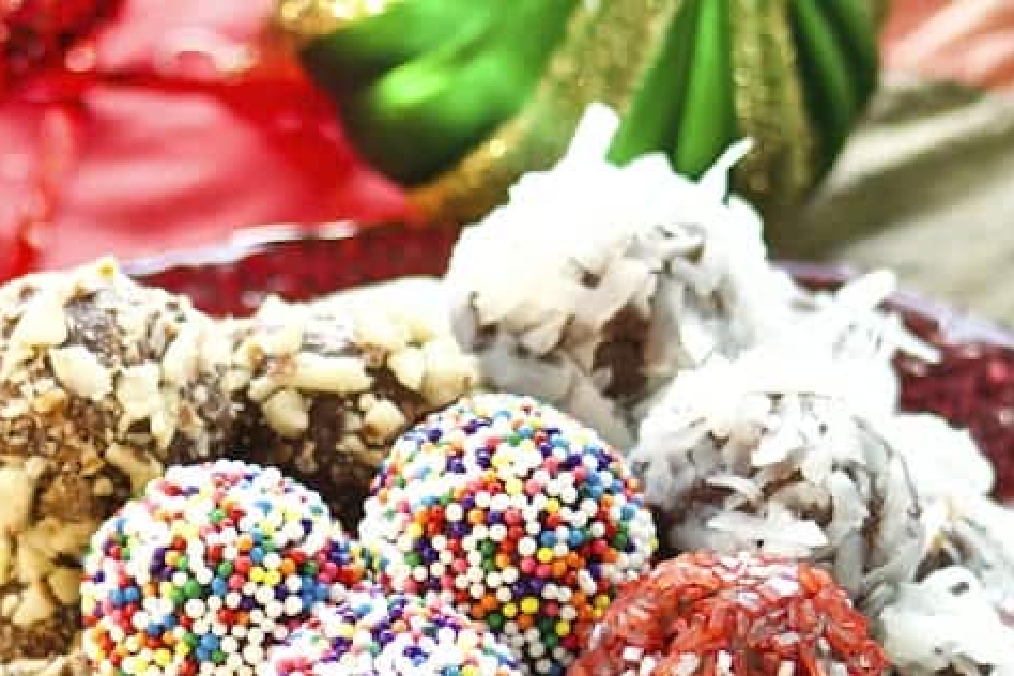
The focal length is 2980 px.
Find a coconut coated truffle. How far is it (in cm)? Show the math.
Pixel: (610, 279)
Opposite edges: (456, 317), (764, 244)
Apparent span = √((764 - 456)² + (317 - 244)²) = 317 px
True span ≈ 3.4 cm
Distance = focal length · true span / apparent span = 2980 · 3.4 / 317 = 32.0 cm
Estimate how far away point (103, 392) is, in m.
0.290
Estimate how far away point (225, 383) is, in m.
0.304
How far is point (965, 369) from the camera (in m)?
0.379
